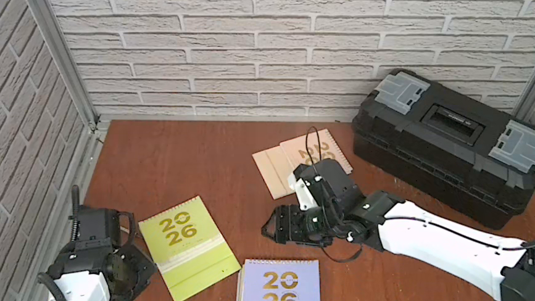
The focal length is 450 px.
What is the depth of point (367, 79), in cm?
117.9
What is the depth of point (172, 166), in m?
1.13
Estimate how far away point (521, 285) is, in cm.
46.6
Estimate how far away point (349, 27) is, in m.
1.07
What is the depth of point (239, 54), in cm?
112.8
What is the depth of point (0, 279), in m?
0.88
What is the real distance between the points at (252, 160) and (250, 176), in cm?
4.3
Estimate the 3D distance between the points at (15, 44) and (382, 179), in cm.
86.9
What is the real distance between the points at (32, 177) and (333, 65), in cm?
75.9
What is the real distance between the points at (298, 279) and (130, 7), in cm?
70.8
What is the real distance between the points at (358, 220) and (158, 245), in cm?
50.5
